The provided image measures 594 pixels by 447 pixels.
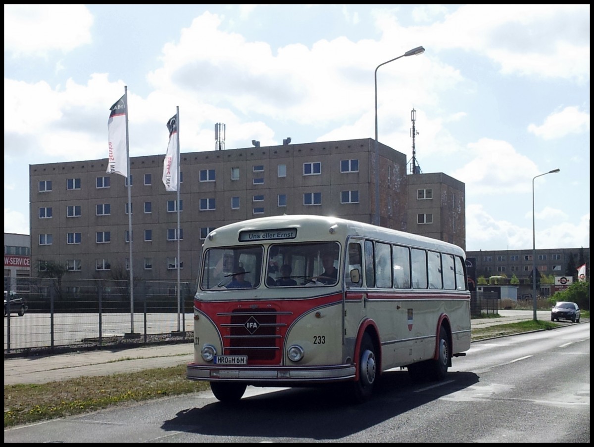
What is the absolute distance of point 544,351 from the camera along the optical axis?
24516mm

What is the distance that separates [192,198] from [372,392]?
62966mm

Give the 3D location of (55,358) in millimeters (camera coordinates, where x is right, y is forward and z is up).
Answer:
(-5990, 20391, -3341)

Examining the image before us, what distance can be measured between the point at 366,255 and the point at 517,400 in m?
3.17

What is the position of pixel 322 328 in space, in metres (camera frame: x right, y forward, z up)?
(0.37, 11.72, -1.49)

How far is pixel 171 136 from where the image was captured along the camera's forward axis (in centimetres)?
3164

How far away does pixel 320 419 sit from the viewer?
10.7 metres

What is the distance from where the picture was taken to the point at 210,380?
12.1 meters

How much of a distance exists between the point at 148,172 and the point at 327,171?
56.4ft

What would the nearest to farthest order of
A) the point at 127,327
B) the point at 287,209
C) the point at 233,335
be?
the point at 233,335 → the point at 127,327 → the point at 287,209

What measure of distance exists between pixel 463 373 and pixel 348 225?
640 centimetres

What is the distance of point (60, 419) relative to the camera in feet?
36.7

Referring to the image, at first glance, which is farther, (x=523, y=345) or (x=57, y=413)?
(x=523, y=345)

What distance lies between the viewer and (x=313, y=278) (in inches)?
479

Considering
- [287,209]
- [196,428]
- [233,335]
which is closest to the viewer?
[196,428]

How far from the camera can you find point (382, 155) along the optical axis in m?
70.8

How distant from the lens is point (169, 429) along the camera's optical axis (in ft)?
32.8

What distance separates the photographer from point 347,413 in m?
11.2

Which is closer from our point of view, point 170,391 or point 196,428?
point 196,428

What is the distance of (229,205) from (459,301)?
56.9 meters

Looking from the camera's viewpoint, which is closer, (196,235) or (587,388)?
(587,388)

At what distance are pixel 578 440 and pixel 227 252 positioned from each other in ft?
19.8

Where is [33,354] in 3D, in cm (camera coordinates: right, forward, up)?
(-669, 2094, -334)
